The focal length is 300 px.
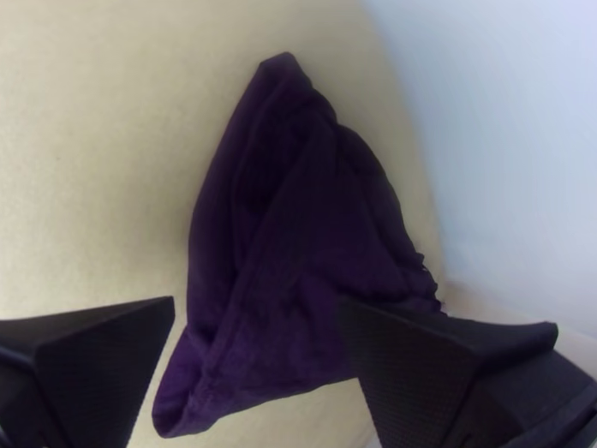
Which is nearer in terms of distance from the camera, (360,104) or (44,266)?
(44,266)

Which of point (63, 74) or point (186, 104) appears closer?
point (63, 74)

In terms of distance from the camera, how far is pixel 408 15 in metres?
0.305

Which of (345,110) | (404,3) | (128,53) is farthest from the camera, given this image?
(404,3)

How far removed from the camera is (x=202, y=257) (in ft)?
0.484

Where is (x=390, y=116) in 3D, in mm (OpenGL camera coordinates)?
(104, 116, -300)

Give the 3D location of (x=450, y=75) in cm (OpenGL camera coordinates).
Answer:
(23.4, 21.6, -35.7)

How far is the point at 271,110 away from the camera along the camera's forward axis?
0.496ft

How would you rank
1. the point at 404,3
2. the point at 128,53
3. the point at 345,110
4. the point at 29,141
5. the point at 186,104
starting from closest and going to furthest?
the point at 29,141
the point at 128,53
the point at 186,104
the point at 345,110
the point at 404,3

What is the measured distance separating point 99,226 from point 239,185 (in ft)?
0.240

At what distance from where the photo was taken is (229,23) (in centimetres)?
13.6

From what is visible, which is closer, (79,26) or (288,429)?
(79,26)

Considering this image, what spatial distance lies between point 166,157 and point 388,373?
130mm

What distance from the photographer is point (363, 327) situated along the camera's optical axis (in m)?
0.089

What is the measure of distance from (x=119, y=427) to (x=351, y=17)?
1.027ft

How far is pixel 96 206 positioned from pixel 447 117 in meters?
0.504

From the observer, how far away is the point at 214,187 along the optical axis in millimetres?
149

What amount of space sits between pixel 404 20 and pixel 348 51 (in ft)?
0.620

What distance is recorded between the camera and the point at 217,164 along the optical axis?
0.150 m

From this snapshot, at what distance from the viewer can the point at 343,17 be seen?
21.2cm

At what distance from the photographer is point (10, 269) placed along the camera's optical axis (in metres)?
0.079

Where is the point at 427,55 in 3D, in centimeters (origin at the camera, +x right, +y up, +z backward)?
(19.6, 24.0, -34.8)

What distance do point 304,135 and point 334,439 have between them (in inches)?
21.91
